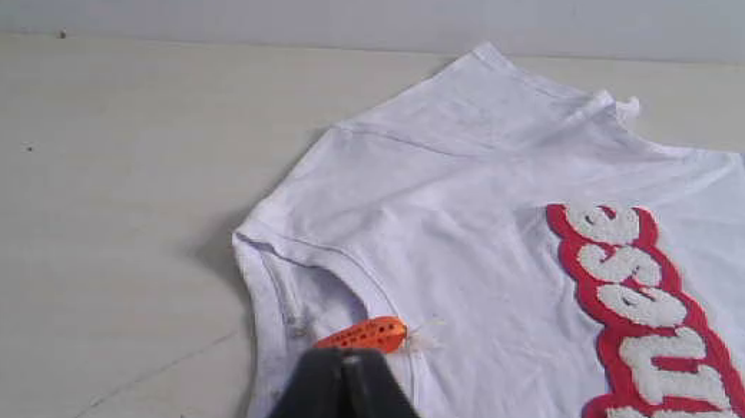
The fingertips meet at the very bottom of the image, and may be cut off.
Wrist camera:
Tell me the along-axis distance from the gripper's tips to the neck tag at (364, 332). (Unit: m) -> 0.200
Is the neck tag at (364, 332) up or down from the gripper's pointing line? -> down
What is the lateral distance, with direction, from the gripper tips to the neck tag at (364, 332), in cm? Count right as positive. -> 1.1
